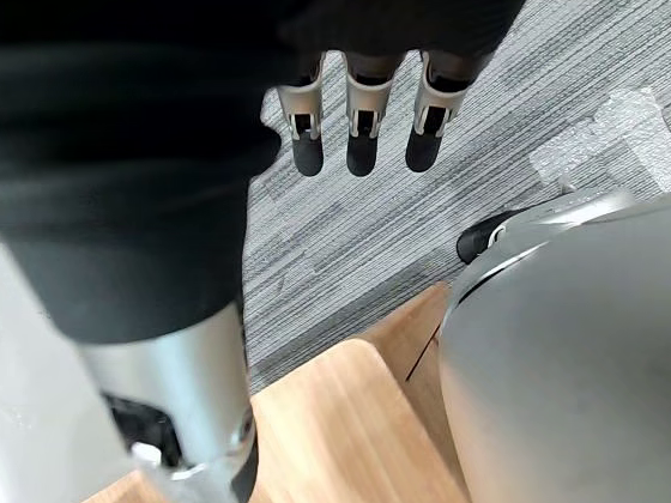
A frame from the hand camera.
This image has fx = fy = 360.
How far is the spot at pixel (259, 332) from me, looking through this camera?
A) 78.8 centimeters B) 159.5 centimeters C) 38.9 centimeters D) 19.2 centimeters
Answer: A
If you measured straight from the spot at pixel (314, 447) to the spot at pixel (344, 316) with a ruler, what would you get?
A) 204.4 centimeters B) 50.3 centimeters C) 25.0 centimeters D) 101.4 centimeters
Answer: B
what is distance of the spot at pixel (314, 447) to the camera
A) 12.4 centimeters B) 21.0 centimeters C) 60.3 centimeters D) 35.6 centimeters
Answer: B
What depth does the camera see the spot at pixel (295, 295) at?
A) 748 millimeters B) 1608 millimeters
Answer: A
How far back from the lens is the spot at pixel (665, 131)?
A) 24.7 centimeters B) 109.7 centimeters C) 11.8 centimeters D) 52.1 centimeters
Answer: D
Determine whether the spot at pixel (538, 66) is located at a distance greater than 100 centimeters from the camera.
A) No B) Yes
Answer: A
